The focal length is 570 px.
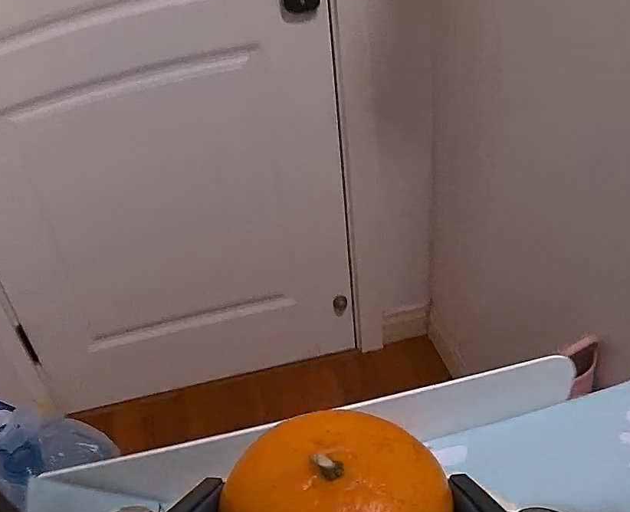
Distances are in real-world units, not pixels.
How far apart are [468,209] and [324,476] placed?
3.274 ft

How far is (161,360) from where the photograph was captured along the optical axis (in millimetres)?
1300

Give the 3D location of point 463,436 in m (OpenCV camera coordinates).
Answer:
(0.074, 0.088, 0.267)

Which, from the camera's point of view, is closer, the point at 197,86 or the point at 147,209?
the point at 197,86

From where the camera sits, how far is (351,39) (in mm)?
1009

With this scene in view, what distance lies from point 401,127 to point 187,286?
555mm

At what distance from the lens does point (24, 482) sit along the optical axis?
0.675 m

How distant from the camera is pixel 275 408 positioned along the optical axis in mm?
1304

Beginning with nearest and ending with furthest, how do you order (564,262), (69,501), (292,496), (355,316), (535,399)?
(292,496), (69,501), (535,399), (564,262), (355,316)

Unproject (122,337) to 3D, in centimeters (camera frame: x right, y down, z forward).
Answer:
(-43.7, 17.4, 123.6)

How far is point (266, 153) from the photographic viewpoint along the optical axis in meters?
1.094

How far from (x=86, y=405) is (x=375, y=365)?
0.731 meters

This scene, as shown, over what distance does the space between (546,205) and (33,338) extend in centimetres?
107.3

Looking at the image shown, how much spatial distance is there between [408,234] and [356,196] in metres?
0.169

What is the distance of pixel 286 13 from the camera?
960mm

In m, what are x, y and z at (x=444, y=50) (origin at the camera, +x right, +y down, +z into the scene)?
(0.233, -0.388, 0.996)

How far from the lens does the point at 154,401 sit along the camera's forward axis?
1347mm

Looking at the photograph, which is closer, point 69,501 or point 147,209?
point 69,501

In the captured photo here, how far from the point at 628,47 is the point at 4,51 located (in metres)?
0.950

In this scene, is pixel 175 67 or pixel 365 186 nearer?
pixel 175 67

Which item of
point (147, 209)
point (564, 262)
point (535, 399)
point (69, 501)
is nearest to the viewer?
point (69, 501)

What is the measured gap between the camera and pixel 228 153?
42.38 inches

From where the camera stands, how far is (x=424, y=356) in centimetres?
139.4
